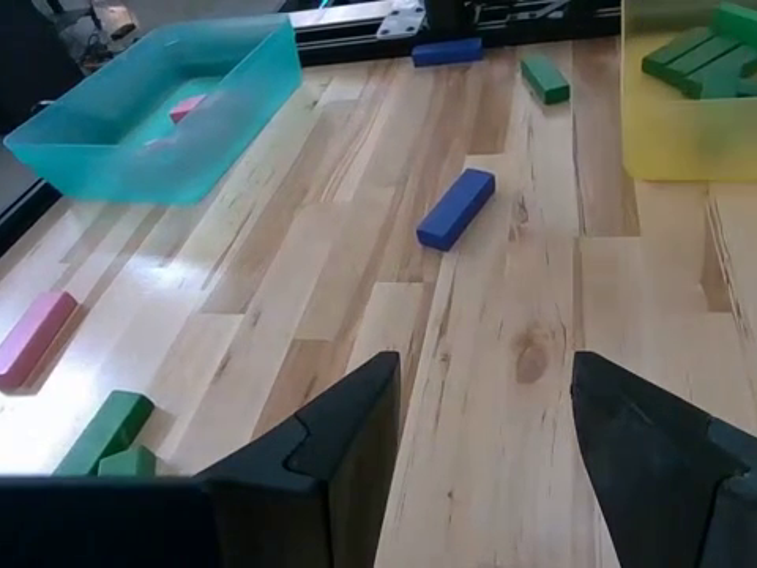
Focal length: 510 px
How distant is the blue block at (461, 204) from the gripper fingertips (inches)? -> approximately 10.7 in
How distant is the green block at (111, 433) from the gripper fingertips (inches)? -> approximately 10.9 in
How distant is the pink block at (11, 363) from the gripper fingertips (inches)? -> approximately 15.0 in
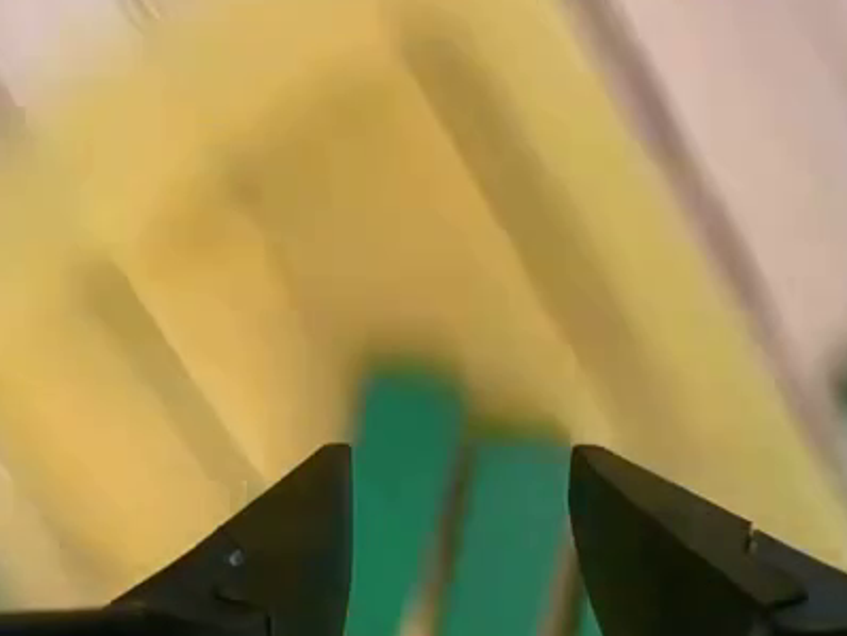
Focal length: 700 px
How distant is the green block at (511, 537) from the gripper fingertips (inches)? -> approximately 2.5 in
